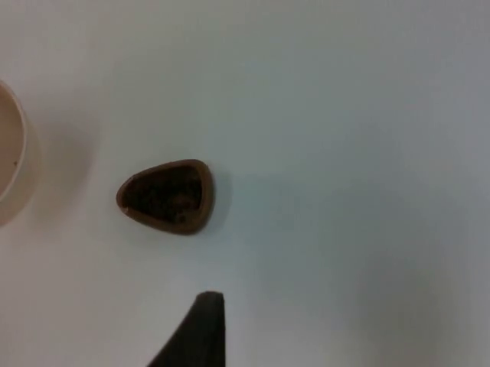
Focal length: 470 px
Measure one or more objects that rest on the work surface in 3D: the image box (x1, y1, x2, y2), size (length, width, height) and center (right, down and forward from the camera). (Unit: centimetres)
- brown triangular bowl: [116, 160, 214, 234]; [9.2, 6.9, 2.5]; [-7.4, 1.3, 44.6] cm

